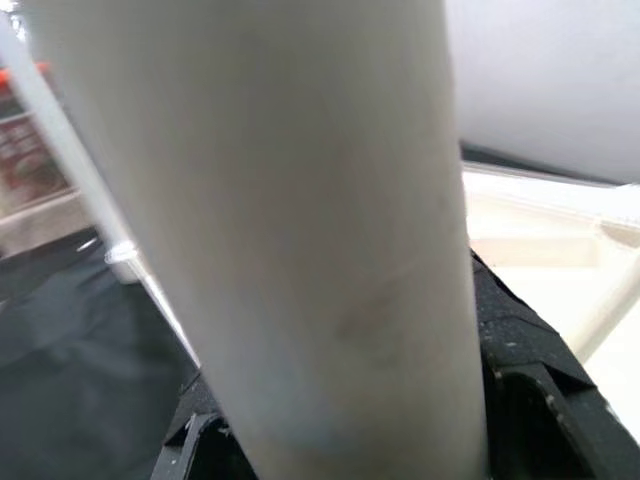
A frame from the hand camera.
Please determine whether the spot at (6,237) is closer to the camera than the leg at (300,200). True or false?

False.

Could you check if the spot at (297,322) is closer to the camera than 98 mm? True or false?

True.

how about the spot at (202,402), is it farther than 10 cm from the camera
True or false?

False.

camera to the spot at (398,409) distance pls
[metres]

0.063 m or so.

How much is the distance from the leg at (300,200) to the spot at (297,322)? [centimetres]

Just about 1.7 cm.

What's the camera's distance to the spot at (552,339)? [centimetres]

The camera is 6.5 cm from the spot at (552,339).

